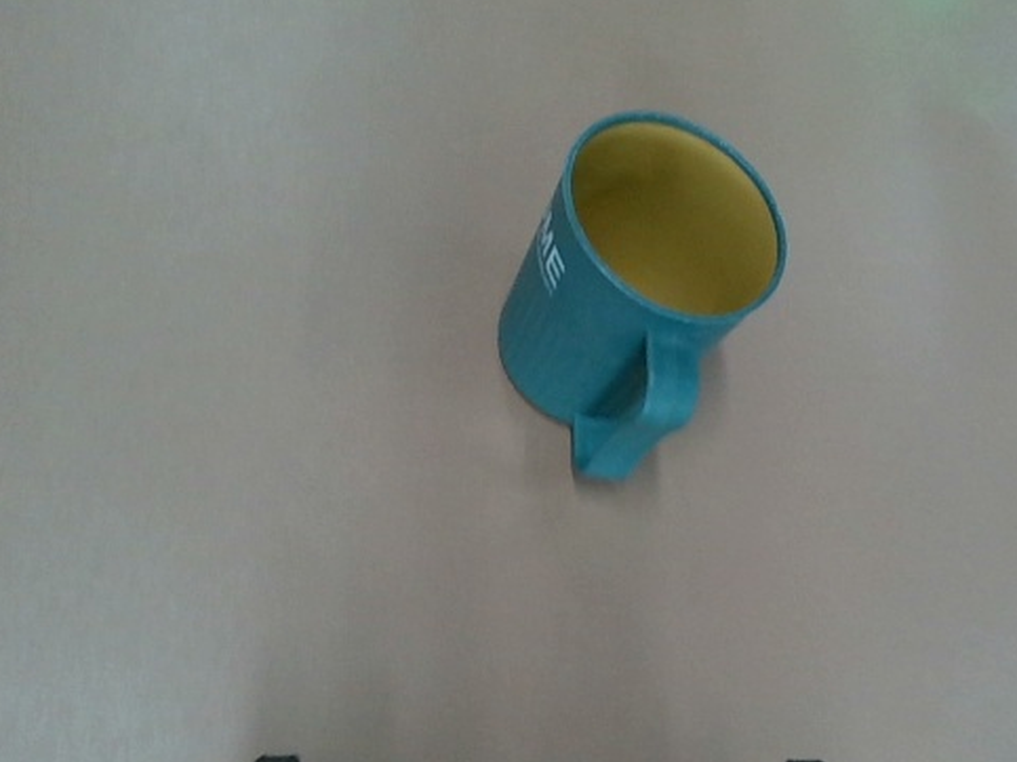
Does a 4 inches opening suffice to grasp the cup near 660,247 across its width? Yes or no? yes
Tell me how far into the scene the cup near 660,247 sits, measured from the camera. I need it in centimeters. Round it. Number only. 31
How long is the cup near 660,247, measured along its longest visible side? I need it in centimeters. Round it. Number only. 12
